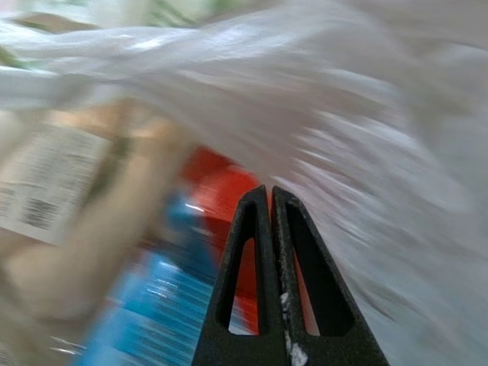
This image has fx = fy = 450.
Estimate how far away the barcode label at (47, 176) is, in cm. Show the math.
Actual span ≈ 6.1 cm
Edges: (22, 234), (69, 127)
Span in pixels = √((69 − 22)² + (234 − 127)²) = 117 px
Distance = focal length × actual span / span in pixels = 450 × 6.1 / 117 = 23.5 cm
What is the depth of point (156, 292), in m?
0.16
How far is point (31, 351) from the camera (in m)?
0.21
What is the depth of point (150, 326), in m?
0.16
